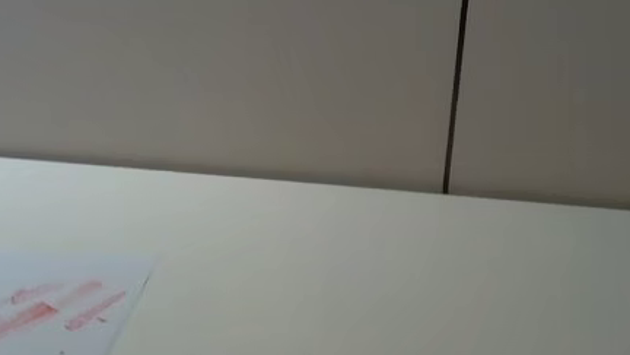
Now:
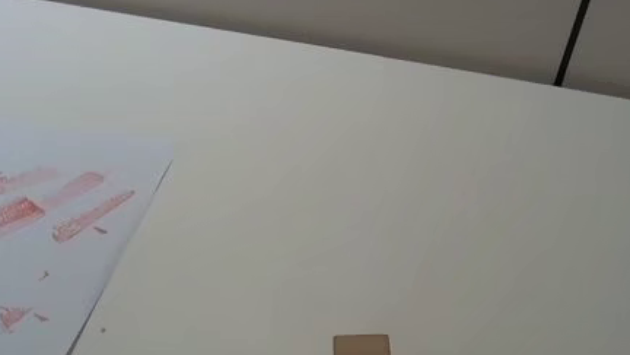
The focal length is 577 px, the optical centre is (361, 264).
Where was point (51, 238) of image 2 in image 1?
[64, 328]
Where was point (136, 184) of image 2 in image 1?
[127, 286]
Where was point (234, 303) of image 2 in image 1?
out of view
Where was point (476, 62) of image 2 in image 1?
[379, 181]
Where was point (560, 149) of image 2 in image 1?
[441, 237]
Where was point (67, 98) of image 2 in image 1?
[71, 230]
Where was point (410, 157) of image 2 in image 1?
[332, 251]
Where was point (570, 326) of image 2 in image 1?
[449, 354]
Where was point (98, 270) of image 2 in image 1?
[101, 347]
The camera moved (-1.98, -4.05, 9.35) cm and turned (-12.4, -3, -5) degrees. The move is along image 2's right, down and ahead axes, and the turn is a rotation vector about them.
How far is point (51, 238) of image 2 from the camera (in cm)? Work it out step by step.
In image 1: (64, 328)
Lens distortion: small
Without the rotation = (64, 328) rotated by (12.4, 3, 5) degrees = (101, 178)
Disparity in y = 178 - 238 = -60 px
Pixels from centre = 178 - 264 = -86 px
Depth = (focal length · move down - pixels from centre · move ahead) / disparity = (577 · (-4.05) - (-86) · 9.35) / (-60) = (-2336.85 - (-804.1)) / (-60) = -1532.75 / (-60) = 25.5 cm
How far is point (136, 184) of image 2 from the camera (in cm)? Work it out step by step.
In image 1: (127, 286)
Lens distortion: small
Without the rotation = (127, 286) rotated by (12.4, 3, 5) degrees = (162, 142)
Disparity in y = 142 - 184 = -42 px
Pixels from centre = 142 - 264 = -122 px
Depth = (focal length · move down - pixels from centre · move ahead) / disparity = (577 · (-4.05) - (-122) · 9.35) / (-42) = (-2336.85 - (-1140.7)) / (-42) = -1196.15 / (-42) = 28.5 cm
